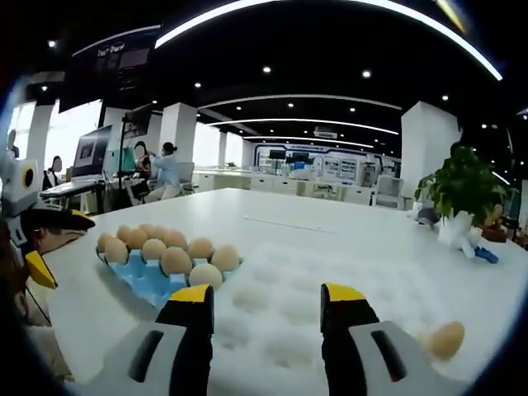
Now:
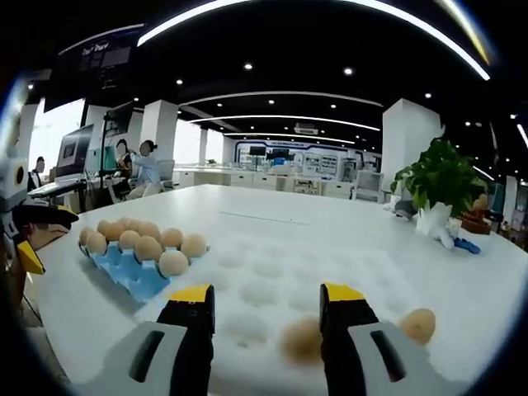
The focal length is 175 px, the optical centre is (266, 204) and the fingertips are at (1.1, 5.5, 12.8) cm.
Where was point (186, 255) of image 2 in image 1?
[216, 267]
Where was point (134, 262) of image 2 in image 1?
[160, 275]
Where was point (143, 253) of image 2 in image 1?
[170, 265]
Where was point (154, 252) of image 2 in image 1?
[183, 263]
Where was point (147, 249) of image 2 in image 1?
[174, 261]
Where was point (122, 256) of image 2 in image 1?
[146, 267]
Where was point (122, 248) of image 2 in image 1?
[146, 258]
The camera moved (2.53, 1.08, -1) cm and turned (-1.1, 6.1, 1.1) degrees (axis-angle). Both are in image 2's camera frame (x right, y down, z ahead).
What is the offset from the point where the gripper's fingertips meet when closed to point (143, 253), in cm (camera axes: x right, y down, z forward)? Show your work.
Match in image 1: (170, 265)
Lens distortion: large, but it has little effect on this depth
Without the rotation = (170, 265) rotated by (1.1, -6.1, -1.1) degrees = (146, 267)
Parallax in y = 267 - 253 = 14 px
Pixels from centre = 267 - 204 = 63 px
Depth = (focal length * move down - pixels from centre * move ahead) / parallax = (175 * 1.08 - 63 * (-1)) / 14 = (189 - (-63)) / 14 = 252 / 14 = 18.0 cm
Right of the camera ≈ -16.2 cm
Down from the camera ≈ 6.4 cm
From the fingertips = (right, down, depth) - fingertips = (-16.2, 6.4, 18.0) - (1.1, 5.5, 12.8) = (-17.3, 0.9, 5.2) cm
Between the fingers? no
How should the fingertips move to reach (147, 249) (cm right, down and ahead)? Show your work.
Match in image 1: (174, 261)
Lens distortion: large, but it has little effect on this depth
Without the rotation = (174, 261) rotated by (1.1, -6.1, -1.1) degrees = (151, 263)
Parallax in y = 263 - 249 = 14 px
Pixels from centre = 263 - 204 = 59 px
Depth = (focal length * move down - pixels from centre * move ahead) / parallax = (175 * 1.08 - 59 * (-1)) / 14 = (189 - (-59)) / 14 = 248 / 14 = 17.7 cm
Right of the camera ≈ -15.1 cm
Down from the camera ≈ 5.6 cm
From the fingertips = (right, down, depth) - fingertips = (-15.1, 5.6, 17.7) - (1.1, 5.5, 12.8) = (-16.2, 0.1, 4.9) cm
Between the fingers? no
